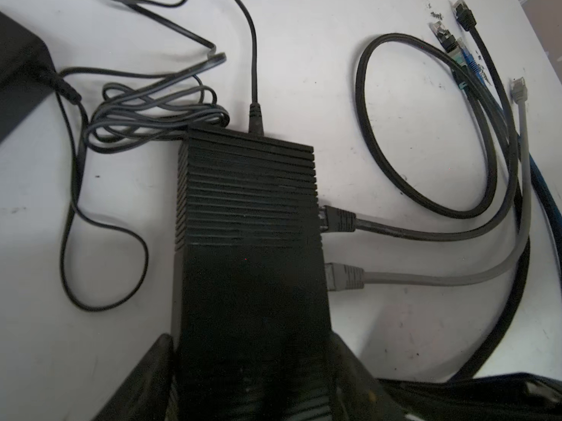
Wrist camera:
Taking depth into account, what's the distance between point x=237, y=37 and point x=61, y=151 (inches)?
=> It comes to 4.9 in.
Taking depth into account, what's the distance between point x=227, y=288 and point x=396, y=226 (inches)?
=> It comes to 5.6 in.
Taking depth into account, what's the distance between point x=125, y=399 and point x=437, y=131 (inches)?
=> It comes to 11.6 in.
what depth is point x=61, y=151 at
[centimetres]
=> It's 9.8 cm away.
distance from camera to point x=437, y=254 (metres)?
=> Its depth is about 0.210 m.
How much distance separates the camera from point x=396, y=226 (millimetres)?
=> The depth is 195 mm.
